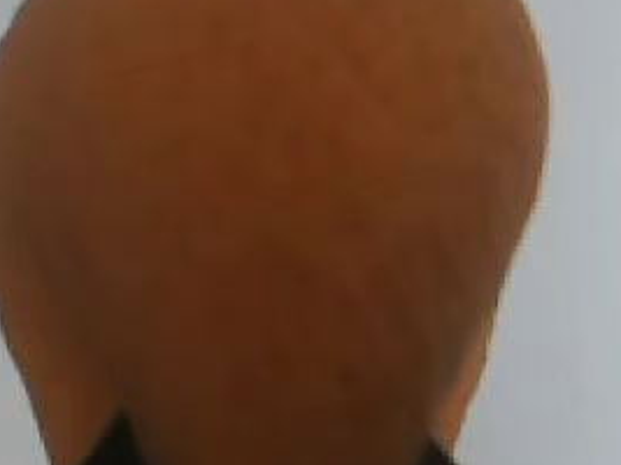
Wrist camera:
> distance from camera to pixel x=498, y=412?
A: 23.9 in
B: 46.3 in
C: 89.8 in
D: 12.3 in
D
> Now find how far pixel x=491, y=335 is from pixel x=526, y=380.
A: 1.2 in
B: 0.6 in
B
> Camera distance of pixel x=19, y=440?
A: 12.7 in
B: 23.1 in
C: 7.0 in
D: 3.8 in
A
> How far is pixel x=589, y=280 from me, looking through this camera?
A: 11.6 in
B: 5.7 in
A
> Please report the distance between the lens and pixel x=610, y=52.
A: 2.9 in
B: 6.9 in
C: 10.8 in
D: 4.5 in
C
